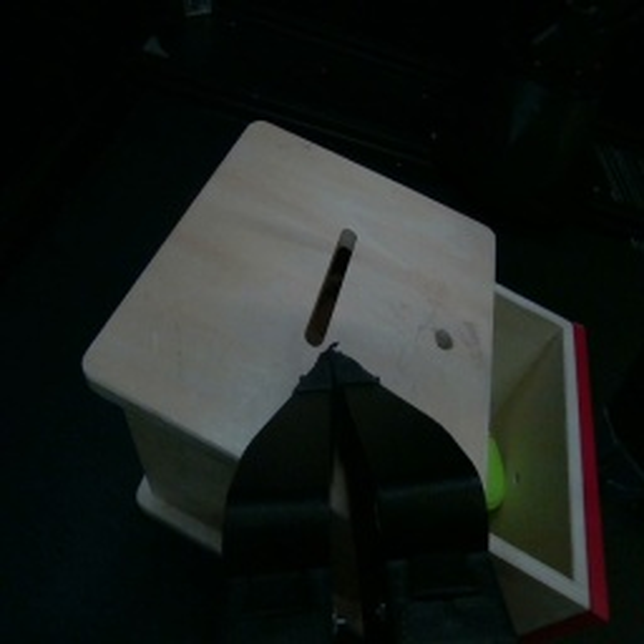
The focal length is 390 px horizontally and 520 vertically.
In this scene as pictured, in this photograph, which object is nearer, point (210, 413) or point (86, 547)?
point (210, 413)

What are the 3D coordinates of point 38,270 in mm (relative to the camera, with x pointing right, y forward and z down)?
(-195, 273, -29)

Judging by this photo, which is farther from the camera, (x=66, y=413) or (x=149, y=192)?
(x=149, y=192)

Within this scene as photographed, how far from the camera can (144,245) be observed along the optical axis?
0.30 meters

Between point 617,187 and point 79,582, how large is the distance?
0.60 meters

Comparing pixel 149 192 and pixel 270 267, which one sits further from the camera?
pixel 149 192

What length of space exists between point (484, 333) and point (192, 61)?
408 mm

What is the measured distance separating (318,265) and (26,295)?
217 millimetres

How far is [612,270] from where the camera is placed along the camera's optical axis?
0.41m

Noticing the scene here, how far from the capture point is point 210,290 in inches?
6.02

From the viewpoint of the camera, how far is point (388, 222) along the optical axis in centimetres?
19.1

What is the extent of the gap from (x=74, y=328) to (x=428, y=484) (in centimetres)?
25.8

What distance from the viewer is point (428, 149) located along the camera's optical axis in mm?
441

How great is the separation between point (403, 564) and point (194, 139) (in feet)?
1.22

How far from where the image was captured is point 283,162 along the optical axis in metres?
0.20

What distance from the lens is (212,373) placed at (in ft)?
0.45

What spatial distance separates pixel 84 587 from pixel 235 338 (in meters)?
0.14

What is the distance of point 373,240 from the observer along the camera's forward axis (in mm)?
183

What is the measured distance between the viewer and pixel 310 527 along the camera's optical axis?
0.233ft

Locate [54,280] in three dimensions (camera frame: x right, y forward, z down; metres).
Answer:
(-0.183, 0.271, -0.023)

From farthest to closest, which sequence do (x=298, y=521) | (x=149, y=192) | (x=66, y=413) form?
1. (x=149, y=192)
2. (x=66, y=413)
3. (x=298, y=521)

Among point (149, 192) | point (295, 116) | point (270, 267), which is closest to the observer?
point (270, 267)

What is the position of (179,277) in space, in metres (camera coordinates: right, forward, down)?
(-0.053, 0.153, -0.014)
